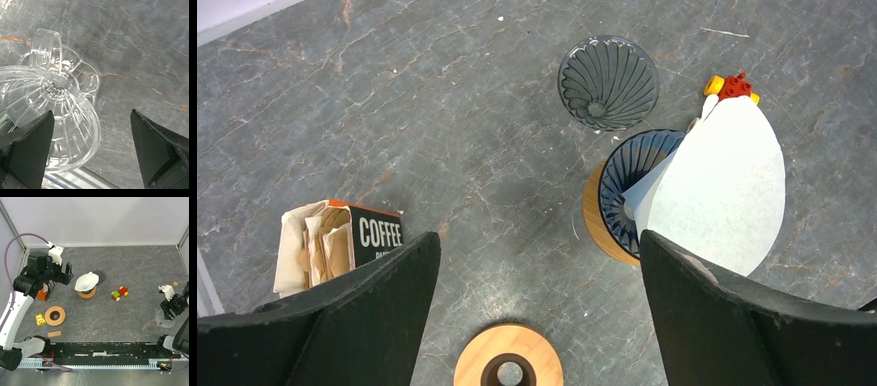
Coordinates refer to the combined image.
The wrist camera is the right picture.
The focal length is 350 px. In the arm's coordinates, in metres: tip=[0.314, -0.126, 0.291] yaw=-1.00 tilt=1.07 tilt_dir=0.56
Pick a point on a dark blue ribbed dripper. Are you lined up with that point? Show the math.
Dark blue ribbed dripper: pixel (614, 175)
Going straight down, the gripper lands at: (538, 252)
Offset right in the picture ≈ 0.053 m
Offset up in the picture ≈ 0.047 m
Picture right, in the arm's axes = (cos(yaw), sin(yaw)) = (cos(-1.00), sin(-1.00)) = (0.540, -0.841)
Picture up, in the arm's axes = (-sin(yaw), cos(yaw)) = (0.841, 0.540)
Move = offset right · picture right + offset up · picture up = 0.053 · (0.540, -0.841) + 0.047 · (0.841, 0.540) = (0.068, -0.019) m
Target = tip + move = (0.314, -0.126) + (0.068, -0.019) = (0.382, -0.145) m
Length of the move = √(0.068² + (-0.019)²) = 0.071 m
Lined up (within 0.02 m)? 0.071 ≥ 0.02, so no
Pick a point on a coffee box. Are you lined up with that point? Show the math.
Coffee box: pixel (340, 241)
Going straight down, the gripper lands at: (538, 252)
Offset right in the picture ≈ -0.174 m
Offset up in the picture ≈ 0.007 m
Picture right, in the arm's axes = (cos(yaw), sin(yaw)) = (cos(-1.00), sin(-1.00)) = (0.540, -0.841)
Picture up, in the arm's axes = (-sin(yaw), cos(yaw)) = (0.841, 0.540)
Move = offset right · picture right + offset up · picture up = -0.174 · (0.540, -0.841) + 0.007 · (0.841, 0.540) = (-0.088, 0.150) m
Target = tip + move = (0.314, -0.126) + (-0.088, 0.150) = (0.226, 0.024) m
Length of the move = √((-0.088)² + 0.150²) = 0.174 m
Lined up (within 0.02 m)? 0.174 ≥ 0.02, so no
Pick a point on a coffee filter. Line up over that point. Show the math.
Coffee filter: pixel (722, 193)
Going straight down, the gripper lands at: (538, 252)
Offset right in the picture ≈ 0.102 m
Offset up in the picture ≈ 0.026 m
Picture right, in the arm's axes = (cos(yaw), sin(yaw)) = (cos(-1.00), sin(-1.00)) = (0.540, -0.841)
Picture up, in the arm's axes = (-sin(yaw), cos(yaw)) = (0.841, 0.540)
Move = offset right · picture right + offset up · picture up = 0.102 · (0.540, -0.841) + 0.026 · (0.841, 0.540) = (0.077, -0.072) m
Target = tip + move = (0.314, -0.126) + (0.077, -0.072) = (0.391, -0.198) m
Length of the move = √(0.077² + (-0.072)²) = 0.105 m
Lined up before the move (within 0.02 m)? 0.105 ≥ 0.02, so no
